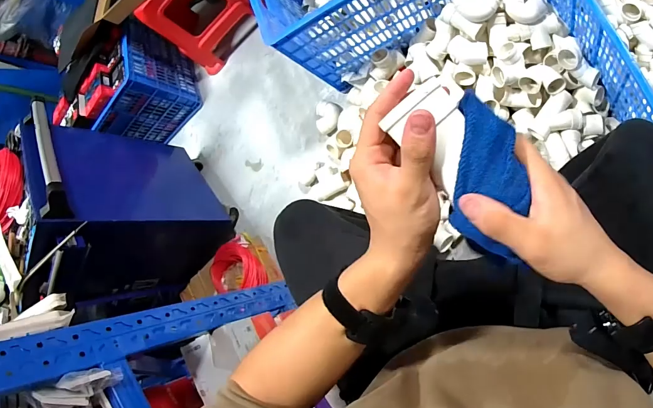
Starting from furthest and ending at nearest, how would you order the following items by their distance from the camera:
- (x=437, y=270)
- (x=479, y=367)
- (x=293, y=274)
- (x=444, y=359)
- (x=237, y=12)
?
(x=237, y=12), (x=293, y=274), (x=437, y=270), (x=444, y=359), (x=479, y=367)

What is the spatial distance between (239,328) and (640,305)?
2.452 feet

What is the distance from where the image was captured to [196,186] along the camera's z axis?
4.787 feet

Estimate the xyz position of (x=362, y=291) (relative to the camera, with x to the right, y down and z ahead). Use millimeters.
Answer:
(29, 73, 318)

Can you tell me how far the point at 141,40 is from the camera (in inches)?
54.88

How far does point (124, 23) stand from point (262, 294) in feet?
4.05

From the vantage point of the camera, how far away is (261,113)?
4.691 ft

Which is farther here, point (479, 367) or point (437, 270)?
point (437, 270)

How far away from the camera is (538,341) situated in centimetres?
34.4

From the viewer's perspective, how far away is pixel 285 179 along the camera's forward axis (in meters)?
1.36

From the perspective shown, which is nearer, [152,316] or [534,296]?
[534,296]

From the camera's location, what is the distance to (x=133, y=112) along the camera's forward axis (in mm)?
1422

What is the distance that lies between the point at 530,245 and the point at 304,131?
45.24 inches

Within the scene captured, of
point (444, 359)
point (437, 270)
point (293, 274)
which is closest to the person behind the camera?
point (444, 359)

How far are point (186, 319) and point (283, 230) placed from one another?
300 millimetres

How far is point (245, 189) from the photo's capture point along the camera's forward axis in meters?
1.47

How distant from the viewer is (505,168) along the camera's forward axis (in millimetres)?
251

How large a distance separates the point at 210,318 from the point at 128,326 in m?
0.23

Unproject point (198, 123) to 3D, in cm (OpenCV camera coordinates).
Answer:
(-57.8, -35.2, 162.0)

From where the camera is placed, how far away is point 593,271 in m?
0.22

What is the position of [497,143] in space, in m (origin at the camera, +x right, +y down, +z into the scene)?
(0.122, -0.046, 0.259)

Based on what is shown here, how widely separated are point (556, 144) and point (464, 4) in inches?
17.02

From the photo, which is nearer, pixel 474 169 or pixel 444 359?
pixel 474 169
